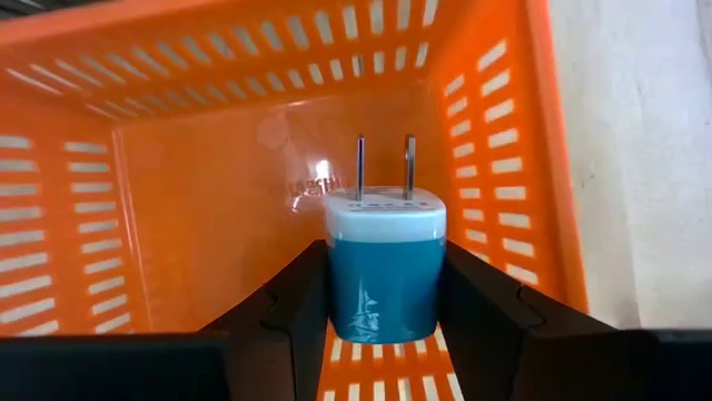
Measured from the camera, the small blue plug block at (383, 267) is 8.6 cm away.
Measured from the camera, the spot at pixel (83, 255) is 12.3 cm away.
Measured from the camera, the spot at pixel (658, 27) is 12.8 cm away.
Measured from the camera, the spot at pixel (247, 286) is 13.9 cm away.
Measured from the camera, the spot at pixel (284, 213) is 13.6 cm away.
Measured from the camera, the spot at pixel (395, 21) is 9.4 cm away.
